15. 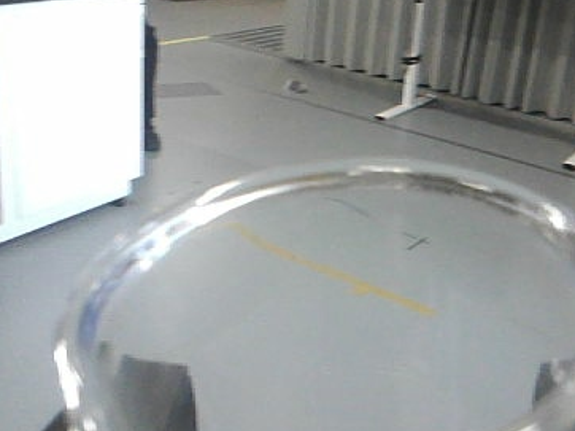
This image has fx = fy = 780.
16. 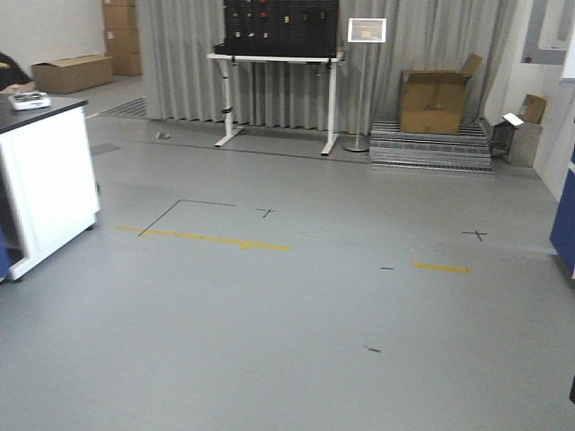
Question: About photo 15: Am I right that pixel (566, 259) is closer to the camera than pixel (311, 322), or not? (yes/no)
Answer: yes

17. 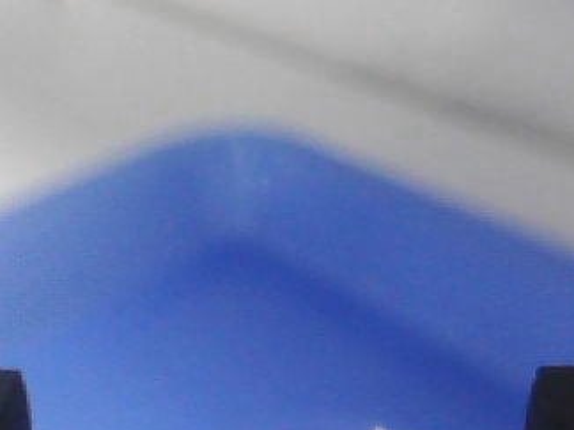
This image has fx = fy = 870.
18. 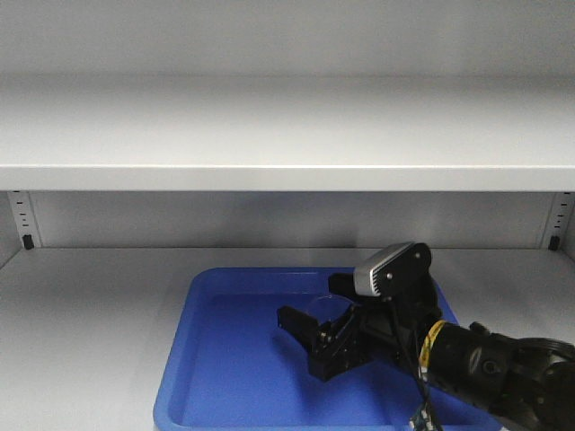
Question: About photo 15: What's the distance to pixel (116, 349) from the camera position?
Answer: 0.4 feet

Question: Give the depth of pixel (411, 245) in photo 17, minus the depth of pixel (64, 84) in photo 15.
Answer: -7.5 feet

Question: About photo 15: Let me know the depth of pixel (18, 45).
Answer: 7.7 feet

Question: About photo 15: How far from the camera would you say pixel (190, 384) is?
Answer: 0.4 feet

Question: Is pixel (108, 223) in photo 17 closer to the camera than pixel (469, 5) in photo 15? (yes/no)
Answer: yes

